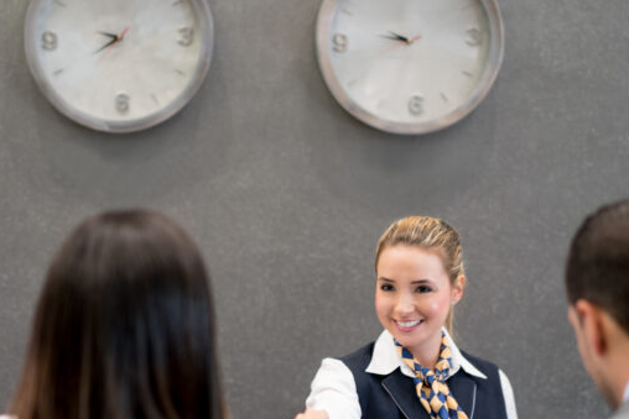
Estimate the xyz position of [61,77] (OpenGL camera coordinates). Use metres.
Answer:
(-0.77, 0.40, -3.03)

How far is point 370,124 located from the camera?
310cm

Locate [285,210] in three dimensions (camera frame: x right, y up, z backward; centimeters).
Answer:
(-9, 0, -313)

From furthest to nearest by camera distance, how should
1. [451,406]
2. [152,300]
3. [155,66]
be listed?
[155,66] → [451,406] → [152,300]

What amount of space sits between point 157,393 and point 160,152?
7.15ft

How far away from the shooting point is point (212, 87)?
3.11 meters

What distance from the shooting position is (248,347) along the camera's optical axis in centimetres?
311

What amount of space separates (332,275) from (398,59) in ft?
2.26

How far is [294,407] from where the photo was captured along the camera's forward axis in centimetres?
313

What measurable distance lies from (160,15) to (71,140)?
1.53 ft

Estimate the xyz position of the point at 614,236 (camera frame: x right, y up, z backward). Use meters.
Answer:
(0.31, -0.03, -1.06)

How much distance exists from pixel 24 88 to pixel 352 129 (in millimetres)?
1015

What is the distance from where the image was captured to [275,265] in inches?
123

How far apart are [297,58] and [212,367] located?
2.21m

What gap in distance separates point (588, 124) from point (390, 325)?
1405mm

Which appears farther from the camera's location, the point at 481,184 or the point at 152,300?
the point at 481,184

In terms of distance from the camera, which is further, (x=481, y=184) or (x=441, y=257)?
(x=481, y=184)

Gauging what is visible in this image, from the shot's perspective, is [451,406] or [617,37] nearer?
[451,406]

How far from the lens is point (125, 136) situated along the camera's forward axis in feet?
10.1

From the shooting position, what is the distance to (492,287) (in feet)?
10.5

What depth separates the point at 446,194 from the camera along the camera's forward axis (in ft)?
10.4

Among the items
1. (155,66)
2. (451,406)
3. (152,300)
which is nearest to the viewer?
(152,300)

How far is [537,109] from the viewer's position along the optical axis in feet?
10.6
